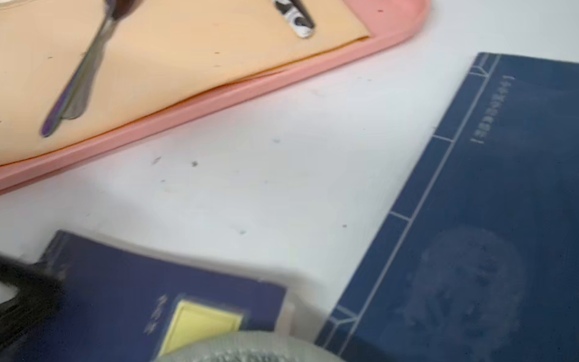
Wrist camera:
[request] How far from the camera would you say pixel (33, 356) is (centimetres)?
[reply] 14.7 cm.
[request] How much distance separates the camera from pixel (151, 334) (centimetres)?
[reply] 15.2 cm.
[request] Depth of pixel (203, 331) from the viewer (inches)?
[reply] 5.9 in.
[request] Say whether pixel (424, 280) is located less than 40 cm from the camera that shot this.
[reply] Yes.
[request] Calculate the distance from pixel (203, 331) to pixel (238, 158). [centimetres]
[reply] 9.8 cm.
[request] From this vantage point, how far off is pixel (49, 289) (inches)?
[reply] 5.8 in.
